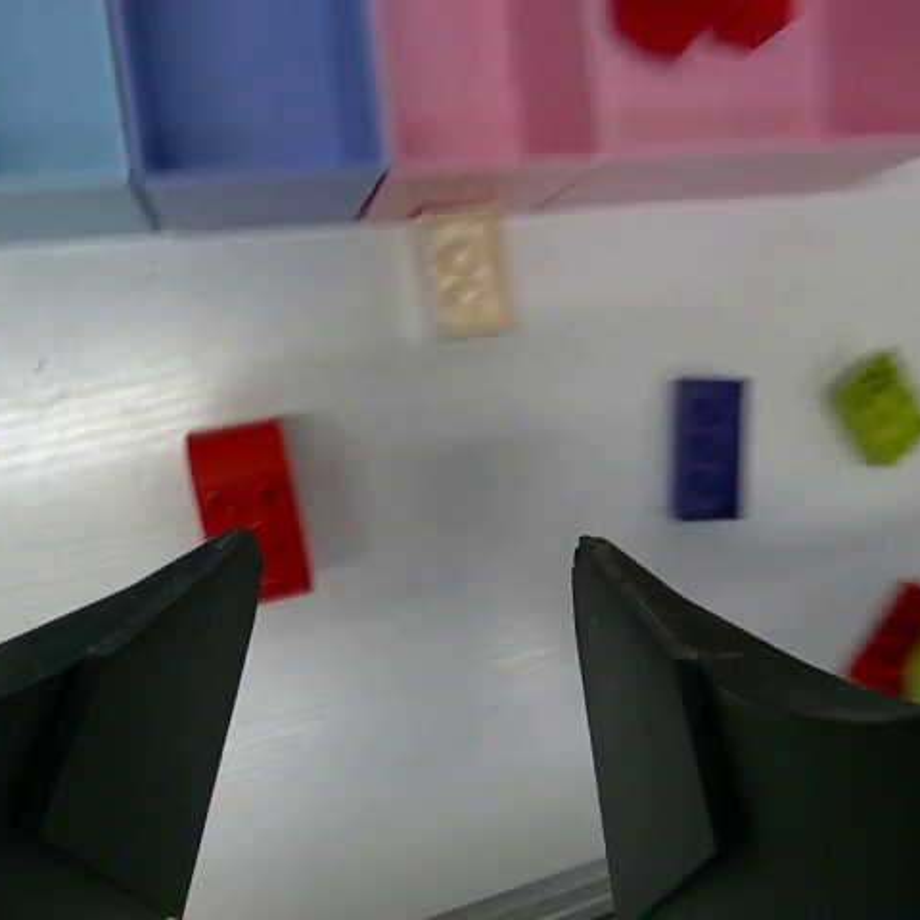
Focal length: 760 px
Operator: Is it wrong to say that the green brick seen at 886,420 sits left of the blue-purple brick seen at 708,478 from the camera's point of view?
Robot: yes
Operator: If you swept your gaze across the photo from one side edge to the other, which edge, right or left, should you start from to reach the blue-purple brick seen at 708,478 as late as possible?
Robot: left
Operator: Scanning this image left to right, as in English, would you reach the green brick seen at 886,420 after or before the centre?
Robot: after
